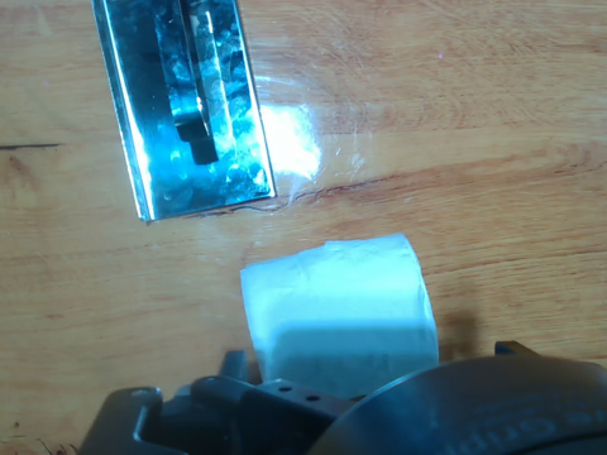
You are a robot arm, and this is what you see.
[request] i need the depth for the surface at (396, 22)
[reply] about 43.0 cm
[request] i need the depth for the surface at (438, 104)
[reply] about 43.1 cm
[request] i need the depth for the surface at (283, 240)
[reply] about 42.7 cm
